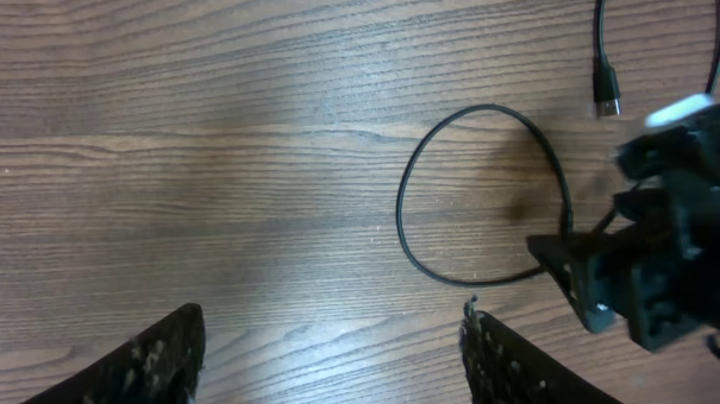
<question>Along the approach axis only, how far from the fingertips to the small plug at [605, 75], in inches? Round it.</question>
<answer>roughly 10 inches</answer>
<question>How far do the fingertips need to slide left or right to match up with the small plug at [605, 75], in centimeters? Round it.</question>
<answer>22 centimeters to the right</answer>
